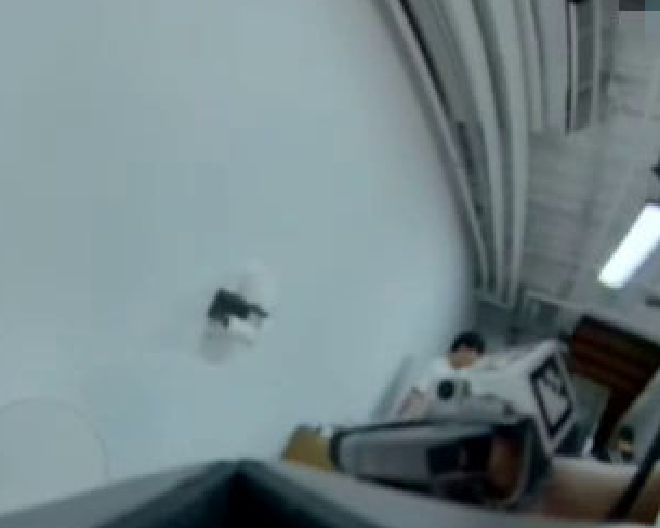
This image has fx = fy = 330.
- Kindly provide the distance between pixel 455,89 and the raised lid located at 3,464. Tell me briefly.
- Going straight from pixel 455,89 to the raised lid located at 3,464 covers 2.24 metres.
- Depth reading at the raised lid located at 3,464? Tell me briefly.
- The estimated depth of the raised lid located at 3,464 from the camera is 0.27 metres.
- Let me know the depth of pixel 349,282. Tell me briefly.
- Along the camera's viewing axis, pixel 349,282 is 1.53 metres out.
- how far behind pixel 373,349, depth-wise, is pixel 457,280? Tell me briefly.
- The distance from the camera to pixel 457,280 exceeds that to pixel 373,349 by 1.16 metres.
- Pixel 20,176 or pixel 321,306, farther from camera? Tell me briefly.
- Of the two, pixel 20,176 and pixel 321,306, the farther is pixel 321,306.
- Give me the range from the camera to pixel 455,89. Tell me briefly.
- The depth of pixel 455,89 is 1.73 metres.
